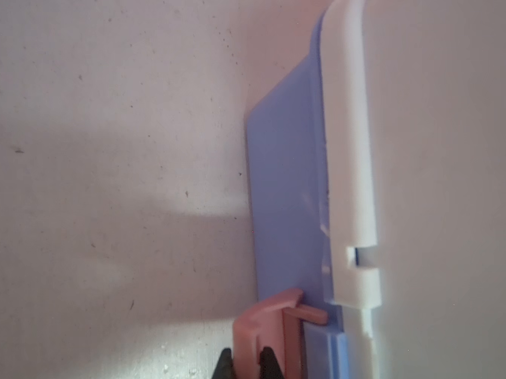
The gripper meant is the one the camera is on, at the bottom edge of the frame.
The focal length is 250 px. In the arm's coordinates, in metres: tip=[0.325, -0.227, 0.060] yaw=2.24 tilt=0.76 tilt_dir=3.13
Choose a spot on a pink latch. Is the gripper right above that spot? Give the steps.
Pink latch: pixel (267, 316)
Where the gripper would land: (196, 330)
Gap right in the image ≈ 0.007 m
Gap up in the image ≈ 0.017 m
Image right, in the arm's axes = (cos(yaw), sin(yaw)) = (cos(2.24), sin(2.24)) = (-0.620, 0.784)
Image up, in the arm's axes = (-sin(yaw), cos(yaw)) = (-0.784, -0.620)
Move = gap right · image right + gap up · image up = 0.007 · (-0.620, 0.784) + 0.017 · (-0.784, -0.620) = (-0.018, -0.005) m
Target = tip + move = (0.325, -0.227) + (-0.018, -0.005) = (0.307, -0.232) m
Length of the move = √((-0.018)² + (-0.005)²) = 0.019 m
Lined up (within 0.02 m)? 0.019 < 0.02, so yes
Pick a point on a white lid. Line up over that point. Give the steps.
White lid: pixel (349, 156)
Where the gripper would land: (196, 330)
Gap right in the image ≈ 0.018 m
Gap up in the image ≈ 0.068 m
Image right, in the arm's axes = (cos(yaw), sin(yaw)) = (cos(2.24), sin(2.24)) = (-0.620, 0.784)
Image up, in the arm's axes = (-sin(yaw), cos(yaw)) = (-0.784, -0.620)
Move = gap right · image right + gap up · image up = 0.018 · (-0.620, 0.784) + 0.068 · (-0.784, -0.620) = (-0.064, -0.028) m
Target = tip + move = (0.325, -0.227) + (-0.064, -0.028) = (0.261, -0.255) m
Length of the move = √((-0.064)² + (-0.028)²) = 0.070 m
Lined up to begin with (within 0.02 m)? 0.070 ≥ 0.02, so no
